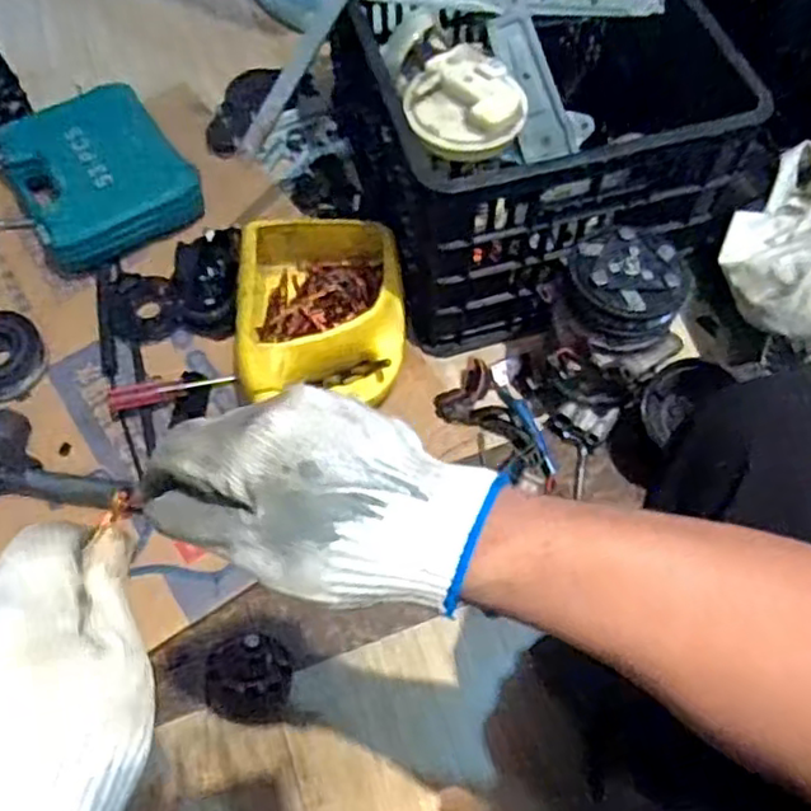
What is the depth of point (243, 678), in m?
0.689
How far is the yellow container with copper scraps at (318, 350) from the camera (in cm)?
87.5
